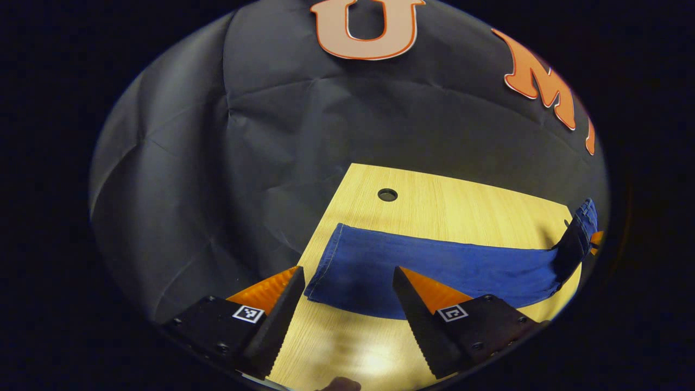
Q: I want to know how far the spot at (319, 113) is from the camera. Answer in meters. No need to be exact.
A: Approximately 0.44 meters.
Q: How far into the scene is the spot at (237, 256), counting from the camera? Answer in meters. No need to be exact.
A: Approximately 0.56 meters.
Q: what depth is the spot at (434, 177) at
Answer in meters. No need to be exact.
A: Approximately 0.54 meters.
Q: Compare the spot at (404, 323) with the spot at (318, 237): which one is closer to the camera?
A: The spot at (404, 323).
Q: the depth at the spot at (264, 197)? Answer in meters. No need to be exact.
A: Approximately 0.60 meters.
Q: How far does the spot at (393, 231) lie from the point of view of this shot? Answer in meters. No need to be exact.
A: Approximately 0.38 meters.
